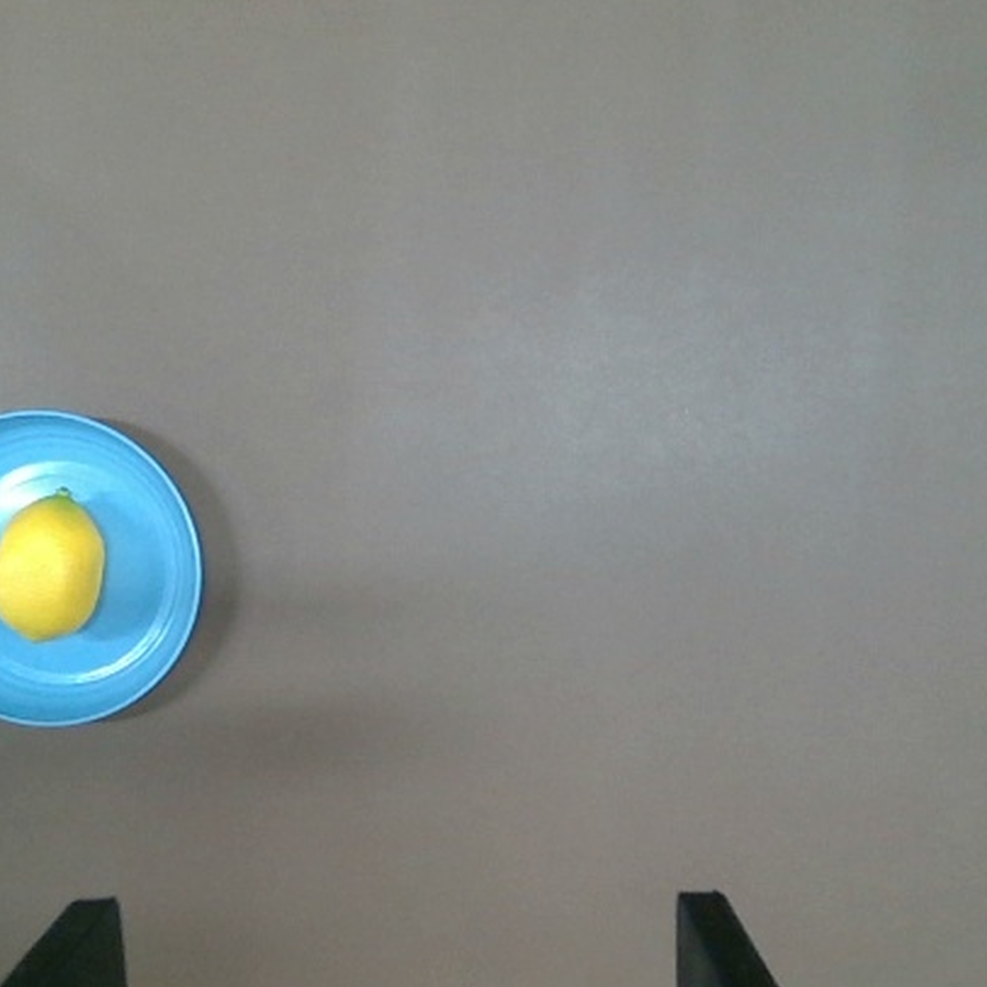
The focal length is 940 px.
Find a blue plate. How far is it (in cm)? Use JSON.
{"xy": [13, 458], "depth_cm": 60.2}
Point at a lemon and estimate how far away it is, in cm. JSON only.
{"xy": [47, 567], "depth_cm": 55.6}
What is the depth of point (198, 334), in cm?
59.9
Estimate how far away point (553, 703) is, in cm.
62.2
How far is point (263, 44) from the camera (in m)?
0.579
